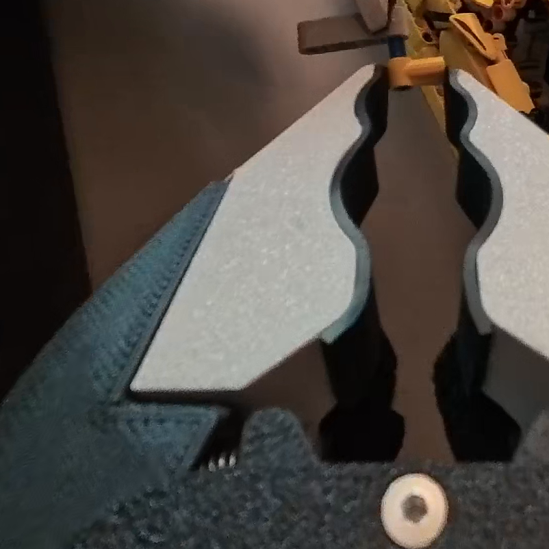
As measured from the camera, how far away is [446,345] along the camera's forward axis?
0.637ft

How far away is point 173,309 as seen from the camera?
82 millimetres

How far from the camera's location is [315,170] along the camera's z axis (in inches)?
3.83

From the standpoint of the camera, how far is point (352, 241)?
0.275ft

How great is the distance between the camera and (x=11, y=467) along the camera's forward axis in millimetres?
72

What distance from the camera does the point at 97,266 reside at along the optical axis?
0.593ft
